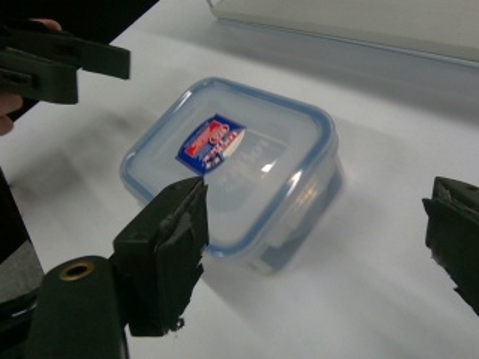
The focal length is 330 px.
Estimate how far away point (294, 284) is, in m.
0.176
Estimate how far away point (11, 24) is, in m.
0.239
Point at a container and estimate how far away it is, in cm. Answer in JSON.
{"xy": [235, 135], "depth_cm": 17.7}
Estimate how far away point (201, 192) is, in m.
0.094
